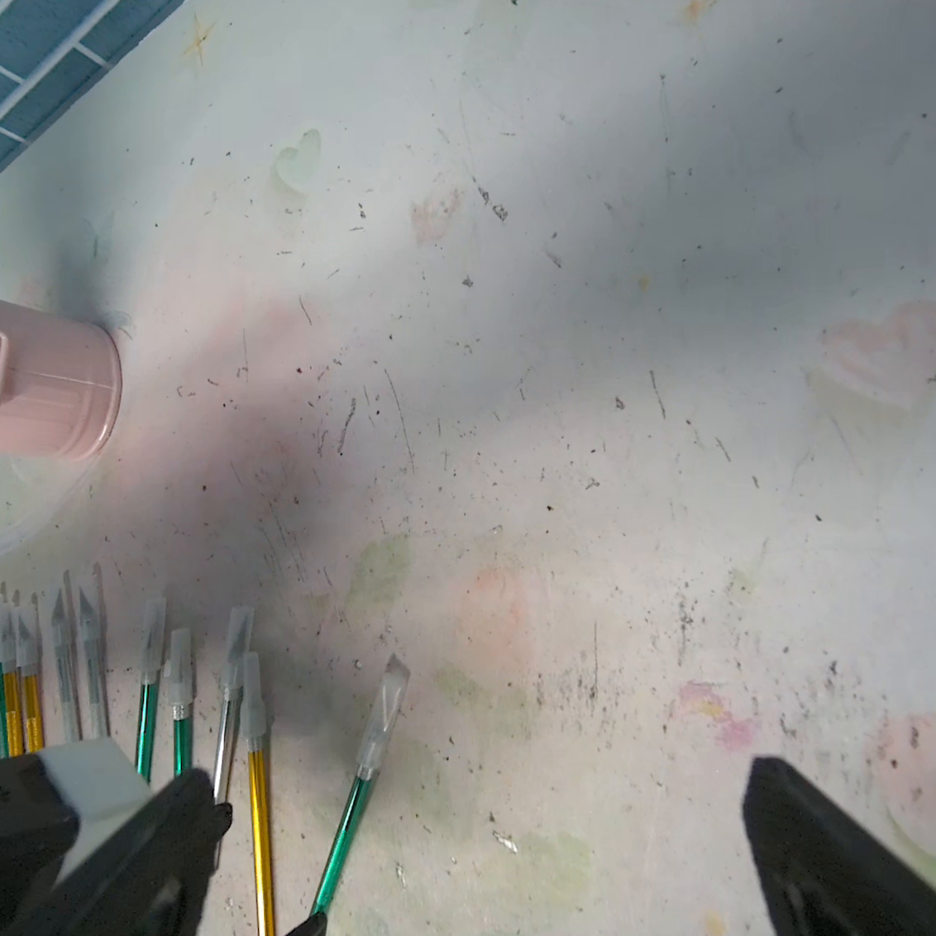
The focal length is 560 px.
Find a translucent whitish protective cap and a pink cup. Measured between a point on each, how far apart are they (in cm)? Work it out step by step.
Translucent whitish protective cap: at (397, 675), depth ~ 27.0 cm
Pink cup: at (0, 376), depth ~ 31.7 cm
Gap in the image plane ~ 27.2 cm
Depth gap = 31.7 - 27.0 = 4.7 cm
Total distance = sqrt(gap in the image plane**2 + depth gap**2) = sqrt(27.2**2 + 4.7**2) = 27.6 cm
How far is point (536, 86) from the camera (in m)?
0.254
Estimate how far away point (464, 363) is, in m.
0.263
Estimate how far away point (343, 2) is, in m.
0.313
